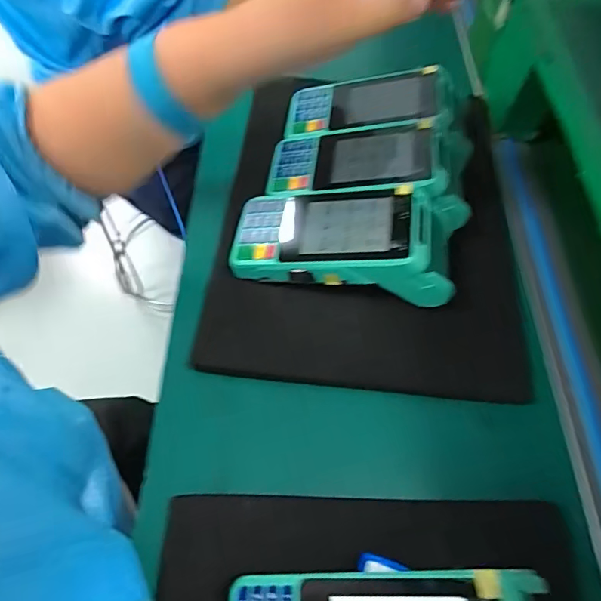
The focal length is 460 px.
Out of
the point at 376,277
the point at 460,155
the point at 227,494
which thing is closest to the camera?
the point at 227,494

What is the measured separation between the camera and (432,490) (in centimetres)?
29.9

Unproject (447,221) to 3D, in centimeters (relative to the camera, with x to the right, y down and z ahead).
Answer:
(12.1, -6.5, 37.8)

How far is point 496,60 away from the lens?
1.539ft

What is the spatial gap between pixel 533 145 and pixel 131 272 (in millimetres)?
1023

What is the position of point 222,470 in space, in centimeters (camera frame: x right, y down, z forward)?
(-5.2, 11.2, 30.2)

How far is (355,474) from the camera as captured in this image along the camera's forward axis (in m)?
0.30

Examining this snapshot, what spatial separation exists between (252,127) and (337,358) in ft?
0.85

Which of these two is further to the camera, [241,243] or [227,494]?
[241,243]

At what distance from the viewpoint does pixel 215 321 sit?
0.36 meters

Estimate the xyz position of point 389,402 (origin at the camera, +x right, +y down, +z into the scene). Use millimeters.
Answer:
(65, 75, 334)

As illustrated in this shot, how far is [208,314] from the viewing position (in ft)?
1.17

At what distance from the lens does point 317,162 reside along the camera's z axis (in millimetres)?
398

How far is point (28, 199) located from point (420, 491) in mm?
315

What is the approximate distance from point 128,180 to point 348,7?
18.1 centimetres

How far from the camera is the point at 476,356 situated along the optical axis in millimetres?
343

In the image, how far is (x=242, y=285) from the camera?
0.36m

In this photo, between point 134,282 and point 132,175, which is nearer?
point 132,175

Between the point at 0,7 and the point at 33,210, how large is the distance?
0.48 m

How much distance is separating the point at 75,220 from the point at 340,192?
0.20 meters

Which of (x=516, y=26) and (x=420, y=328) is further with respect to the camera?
(x=516, y=26)

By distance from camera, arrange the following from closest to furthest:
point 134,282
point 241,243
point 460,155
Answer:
point 241,243 → point 460,155 → point 134,282

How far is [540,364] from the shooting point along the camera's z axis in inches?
13.51
